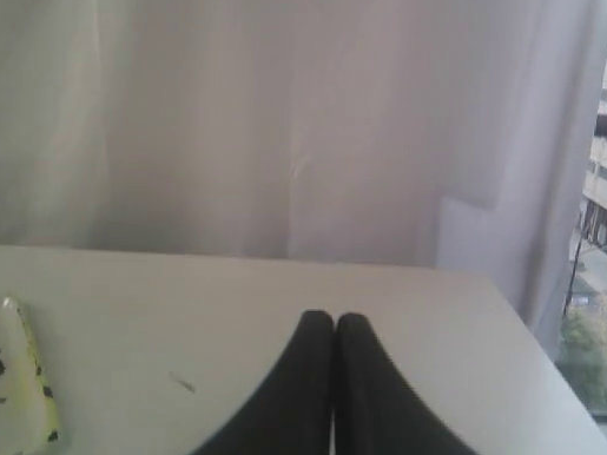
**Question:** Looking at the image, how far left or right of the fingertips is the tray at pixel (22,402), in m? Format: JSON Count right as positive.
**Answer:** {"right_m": -0.242}

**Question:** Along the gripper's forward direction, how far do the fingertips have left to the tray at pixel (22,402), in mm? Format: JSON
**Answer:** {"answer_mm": 277}

